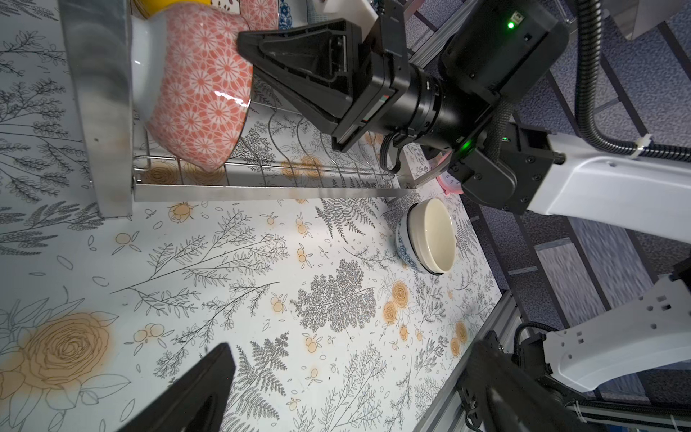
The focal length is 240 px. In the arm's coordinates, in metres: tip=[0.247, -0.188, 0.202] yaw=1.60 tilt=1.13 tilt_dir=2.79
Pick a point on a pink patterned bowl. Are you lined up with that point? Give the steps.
Pink patterned bowl: pixel (190, 71)
Where the gripper would land if lowered vertically: (221, 360)
Gap right in the picture: about -0.089 m
Gap up in the picture: about 0.142 m
Picture right, in the arm's axes = (cos(yaw), sin(yaw)) = (cos(1.60), sin(1.60)) = (-0.029, 1.000)
Picture up, in the arm's axes = (-sin(yaw), cos(yaw)) = (-1.000, -0.029)
Move = gap right * picture right + gap up * picture up = -0.089 * (-0.029, 1.000) + 0.142 * (-1.000, -0.029) = (-0.139, -0.093) m
New position = tip + move = (0.247, -0.188) + (-0.139, -0.093) = (0.108, -0.281) m
Length of the move = sqrt((-0.139)^2 + (-0.093)^2) = 0.167 m
Lined up (within 0.02 m)? 0.167 >= 0.02, so no
